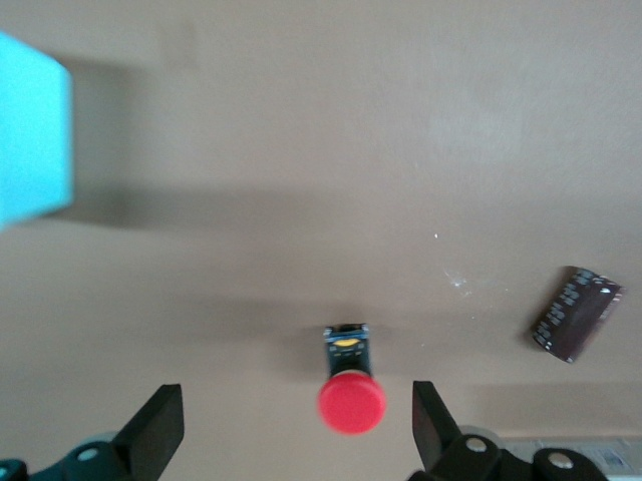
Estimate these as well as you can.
**What distance is the red button from the camera at?**
~21.8 centimetres

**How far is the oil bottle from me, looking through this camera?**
not in view

